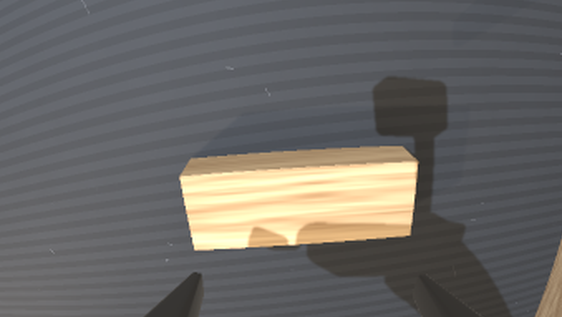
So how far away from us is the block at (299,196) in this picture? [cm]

Close to 23.6 cm.

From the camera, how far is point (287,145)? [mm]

The camera is 261 mm from point (287,145).

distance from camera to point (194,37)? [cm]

It's 23.4 cm away.

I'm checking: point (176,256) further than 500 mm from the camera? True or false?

false

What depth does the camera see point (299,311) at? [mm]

About 315 mm.

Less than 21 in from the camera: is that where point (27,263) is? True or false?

true

